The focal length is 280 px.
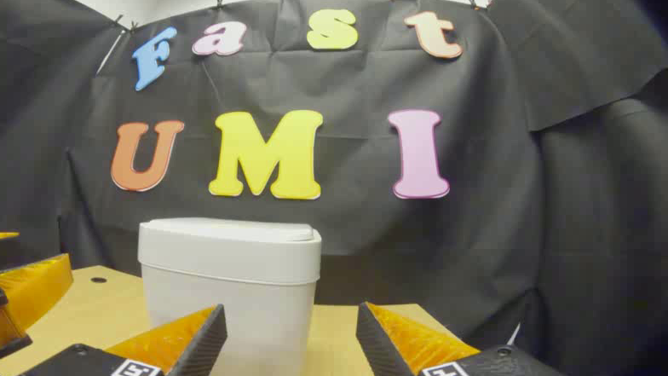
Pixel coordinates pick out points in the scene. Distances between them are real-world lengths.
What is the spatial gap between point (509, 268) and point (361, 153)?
62.8cm

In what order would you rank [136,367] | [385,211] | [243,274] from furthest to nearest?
1. [385,211]
2. [243,274]
3. [136,367]

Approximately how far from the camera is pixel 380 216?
0.745 meters

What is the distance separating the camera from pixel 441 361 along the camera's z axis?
0.081 m

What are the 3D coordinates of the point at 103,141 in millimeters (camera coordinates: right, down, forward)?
(-894, -220, 769)

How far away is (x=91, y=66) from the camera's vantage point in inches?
29.21

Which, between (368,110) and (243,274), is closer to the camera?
(243,274)

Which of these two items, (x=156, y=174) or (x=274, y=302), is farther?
(x=156, y=174)

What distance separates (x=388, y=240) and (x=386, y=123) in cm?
38.6

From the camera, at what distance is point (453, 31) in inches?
31.55

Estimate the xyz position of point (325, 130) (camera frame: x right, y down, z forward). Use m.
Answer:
(-0.024, -0.195, 0.793)

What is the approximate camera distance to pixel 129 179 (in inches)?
30.03

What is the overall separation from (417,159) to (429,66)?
38.7cm

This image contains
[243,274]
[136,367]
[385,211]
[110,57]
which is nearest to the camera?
[136,367]

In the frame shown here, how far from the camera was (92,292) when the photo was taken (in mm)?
477

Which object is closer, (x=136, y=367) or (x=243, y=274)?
(x=136, y=367)

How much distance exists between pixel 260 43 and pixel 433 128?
0.702m

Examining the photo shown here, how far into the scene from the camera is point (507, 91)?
29.63 inches

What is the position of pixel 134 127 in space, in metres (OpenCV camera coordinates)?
(-0.740, -0.268, 0.797)

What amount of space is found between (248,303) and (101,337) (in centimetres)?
43.4

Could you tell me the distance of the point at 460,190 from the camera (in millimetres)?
741

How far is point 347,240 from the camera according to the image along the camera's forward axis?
74.2 cm

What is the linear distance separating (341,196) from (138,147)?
748 millimetres
